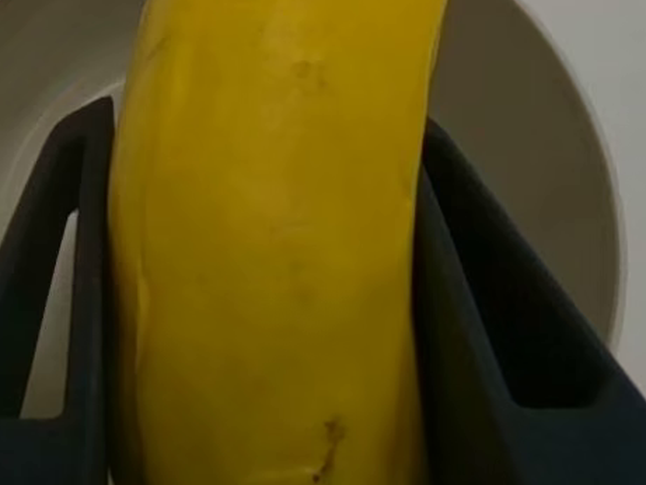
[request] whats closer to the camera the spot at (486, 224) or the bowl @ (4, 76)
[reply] The spot at (486, 224)
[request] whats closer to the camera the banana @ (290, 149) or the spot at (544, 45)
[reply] The banana @ (290, 149)
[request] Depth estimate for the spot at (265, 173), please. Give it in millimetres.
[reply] ~81 millimetres
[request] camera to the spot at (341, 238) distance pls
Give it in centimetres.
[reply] ~8.3 centimetres
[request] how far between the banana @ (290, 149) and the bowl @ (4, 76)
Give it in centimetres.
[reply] ~9.9 centimetres
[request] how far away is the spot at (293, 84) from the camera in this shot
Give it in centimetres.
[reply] ~8.0 centimetres
